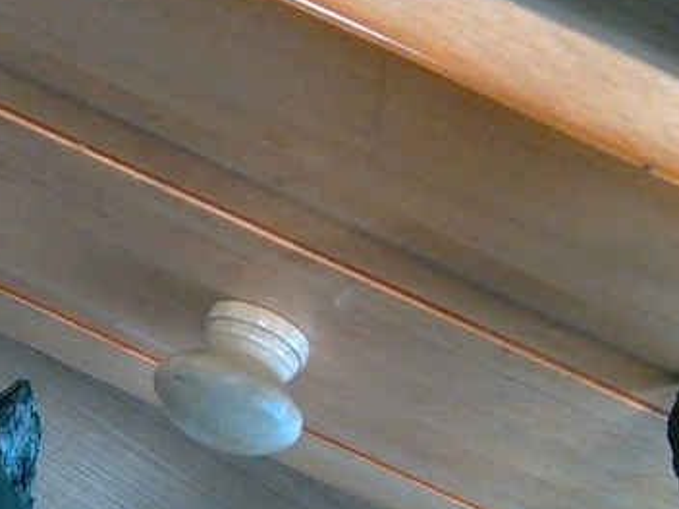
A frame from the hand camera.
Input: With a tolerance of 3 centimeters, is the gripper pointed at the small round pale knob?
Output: yes
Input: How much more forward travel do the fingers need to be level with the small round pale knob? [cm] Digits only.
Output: 0.5
